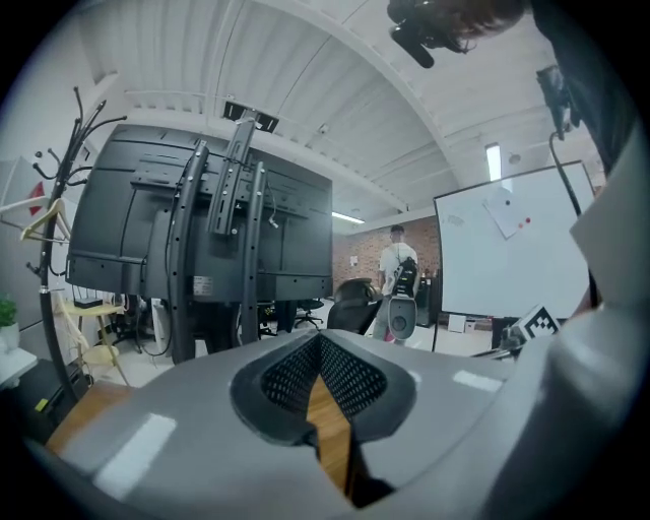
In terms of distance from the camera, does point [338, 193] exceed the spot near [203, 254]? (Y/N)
Y.
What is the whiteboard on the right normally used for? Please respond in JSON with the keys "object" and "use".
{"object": "whiteboard", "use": "writing and drawing with erasable markers"}
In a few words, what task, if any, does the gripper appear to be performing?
No clear task; nothing visibly held.
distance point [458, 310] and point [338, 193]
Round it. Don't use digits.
Three hundred eleven centimetres.
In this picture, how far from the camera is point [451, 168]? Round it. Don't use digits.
One hundred eighty-five centimetres.
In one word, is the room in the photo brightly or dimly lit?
Brightly
